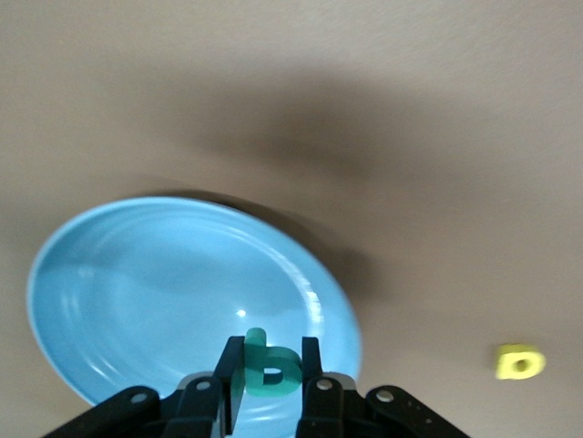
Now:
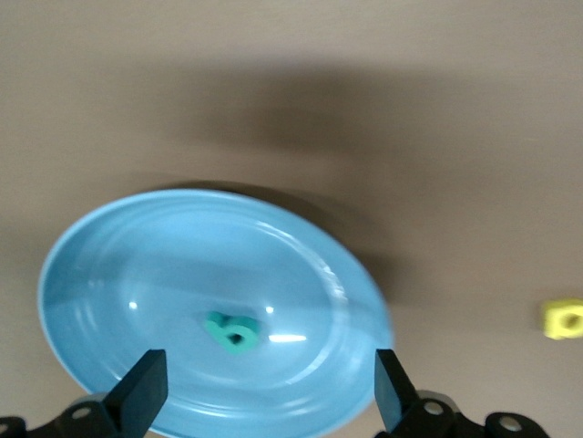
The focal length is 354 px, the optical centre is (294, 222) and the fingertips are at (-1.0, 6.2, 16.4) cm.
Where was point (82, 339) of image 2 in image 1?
[63, 323]
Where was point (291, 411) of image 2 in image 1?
[255, 416]
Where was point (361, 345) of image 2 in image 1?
[331, 357]
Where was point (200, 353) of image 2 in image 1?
[171, 349]
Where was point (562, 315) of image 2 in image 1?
[512, 358]
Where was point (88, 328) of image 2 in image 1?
[71, 314]
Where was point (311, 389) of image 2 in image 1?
[277, 396]
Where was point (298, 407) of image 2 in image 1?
[263, 413]
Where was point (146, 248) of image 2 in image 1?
[137, 248]
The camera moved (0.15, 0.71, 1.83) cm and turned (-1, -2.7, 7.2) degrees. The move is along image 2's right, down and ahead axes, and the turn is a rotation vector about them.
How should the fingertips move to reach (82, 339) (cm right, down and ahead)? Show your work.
Match in image 1: (63, 323)
Lens distortion: small
Corrected for the turn = (63, 323) rotated by (1, 2.7, -7.2) degrees = (101, 340)
Parallax in x = 101 - 82 = 19 px
Pixels from centre = 101 - 294 = -193 px
Depth = (focal length * move right - pixels from centre * move ahead) / parallax = (354 * 0.15 - (-193) * 1.83) / 19 = (53.1 - (-353.19)) / 19 = 406.29 / 19 = 21.4 cm
Right of the camera ~ -13.0 cm
Down from the camera ~ 7.1 cm
Offset = (right, down, depth) - fingertips = (-13.0, 7.1, 21.4) - (-1.0, 6.2, 16.4) = (-12.0, 0.9, 5.0) cm
Between the fingers? no
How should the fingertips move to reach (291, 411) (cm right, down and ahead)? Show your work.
Match in image 1: (255, 416)
Lens distortion: small
Corrected for the turn = (255, 416) rotated by (1, 2.7, -7.2) degrees = (296, 410)
Parallax in x = 296 - 291 = 5 px, too small to triangulate
Depth by eye ~ 23.9 cm
Right of the camera = (x - centre x) * depth / focal length = (291 - 294) * 23.9 / 354 = -0.2 cm
Down from the camera = (y - centre y) * depth / focal length = (411 - 222) * 23.9 / 354 = 12.8 cm
Offset = (right, down, depth) - fingertips = (-0.2, 12.8, 23.9) - (-1.0, 6.2, 16.4) = (0.8, 6.6, 7.5) cm
Between the fingers? no
